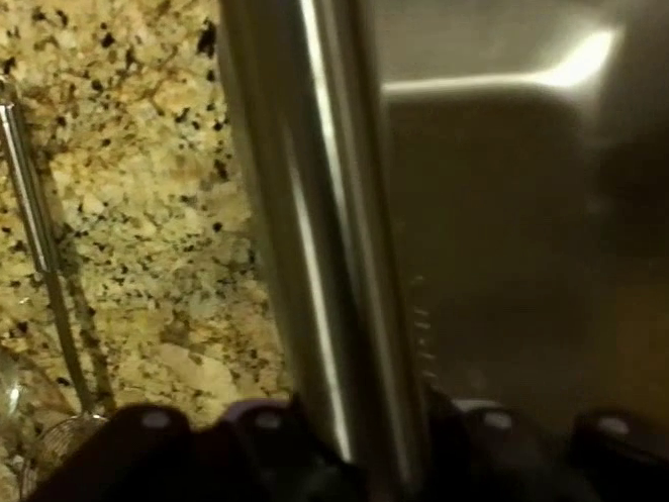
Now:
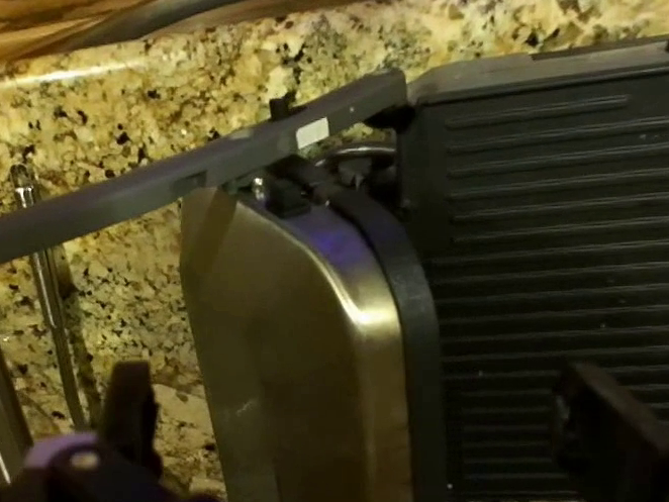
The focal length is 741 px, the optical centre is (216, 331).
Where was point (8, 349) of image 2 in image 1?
[6, 304]
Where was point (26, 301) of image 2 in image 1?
[20, 246]
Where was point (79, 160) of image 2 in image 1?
[62, 71]
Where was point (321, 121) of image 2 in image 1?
out of view
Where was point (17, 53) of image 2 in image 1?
out of view
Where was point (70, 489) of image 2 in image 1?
on the gripper
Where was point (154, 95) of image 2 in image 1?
out of view
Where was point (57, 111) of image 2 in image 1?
[35, 14]
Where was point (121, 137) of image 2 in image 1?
[106, 39]
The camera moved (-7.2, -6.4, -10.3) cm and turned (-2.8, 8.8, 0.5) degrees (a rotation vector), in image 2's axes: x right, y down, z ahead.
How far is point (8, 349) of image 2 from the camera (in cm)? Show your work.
Same point in image 1: (6, 304)
Lens distortion: small
Without the rotation = (6, 304) rotated by (2.8, -8.8, -0.5) degrees = (-125, 267)
Shift in x = -125 - 8 = -133 px
Pixels from centre = -125 - 216 = -341 px
Depth = (focal length * move right - pixels from centre * move ahead) / shift = (741 * (-7.2) - (-341) * (-10.3)) / (-133) = (-5335.2 - 3512.3) / (-133) = -8847.5 / (-133) = 66.5 cm
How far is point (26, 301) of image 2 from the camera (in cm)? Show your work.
Same point in image 1: (20, 246)
Lens distortion: small
Without the rotation = (20, 246) rotated by (2.8, -8.8, -0.5) degrees = (-111, 206)
Shift in x = -111 - 26 = -137 px
Pixels from centre = -111 - 216 = -327 px
Depth = (focal length * move right - pixels from centre * move ahead) / shift = (741 * (-7.2) - (-327) * (-10.3)) / (-137) = (-5335.2 - 3368.1) / (-137) = -8703.3 / (-137) = 63.5 cm
